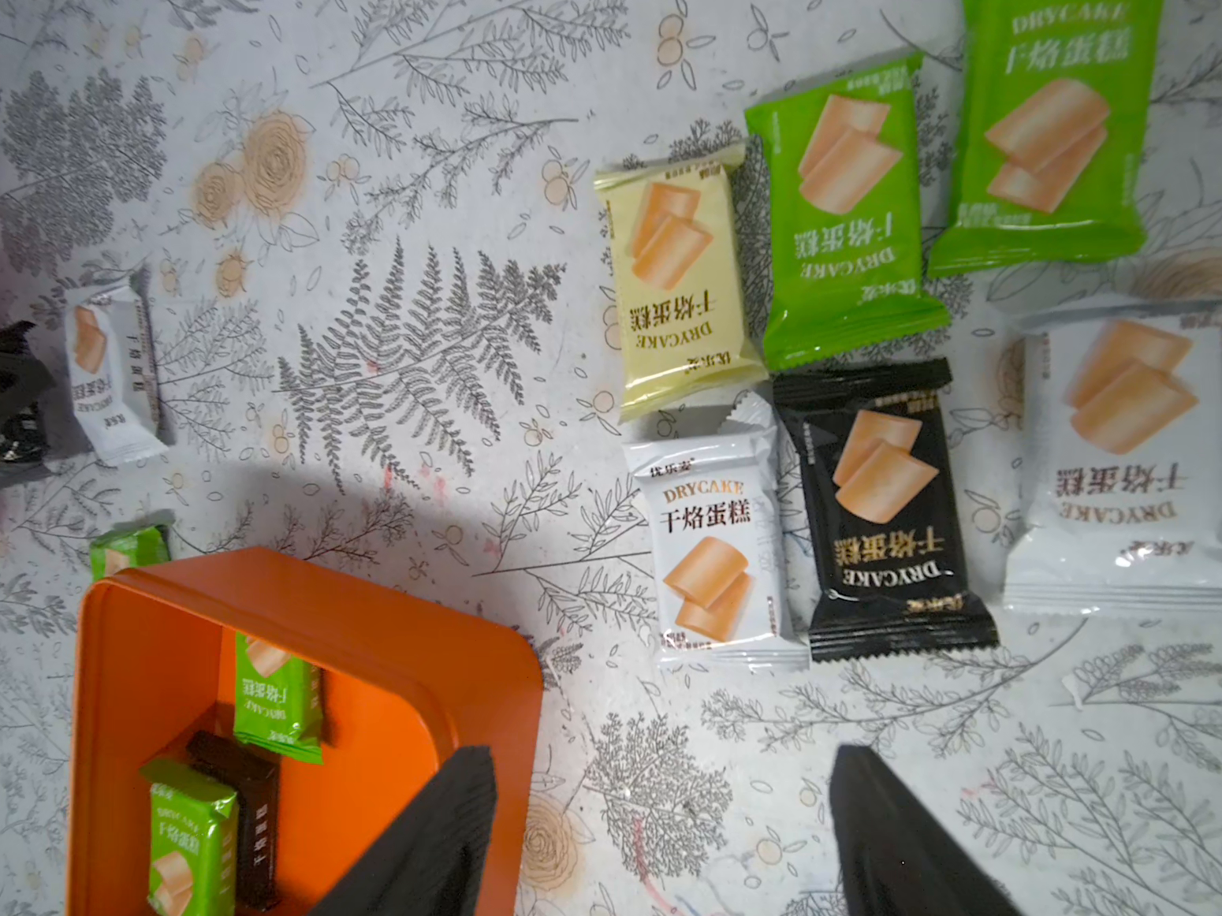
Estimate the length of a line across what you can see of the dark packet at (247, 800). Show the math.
Real size ≈ 7.6 cm
Opposite edges: (226, 737), (278, 888)
Size in pixels = √((278 − 226)² + (888 − 737)²) = 160 px
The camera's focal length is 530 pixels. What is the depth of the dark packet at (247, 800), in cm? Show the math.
Depth = focal length × real size ÷ size in pixels = 530 × 7.6 ÷ 160 = 25.2 cm
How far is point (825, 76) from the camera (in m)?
0.18
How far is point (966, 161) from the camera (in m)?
0.15
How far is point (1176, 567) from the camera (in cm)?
14.6
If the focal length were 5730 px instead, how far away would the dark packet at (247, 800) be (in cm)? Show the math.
Depth = focal length × real size ÷ size in pixels = 5730 × 7.6 ÷ 160 = 272.2 cm
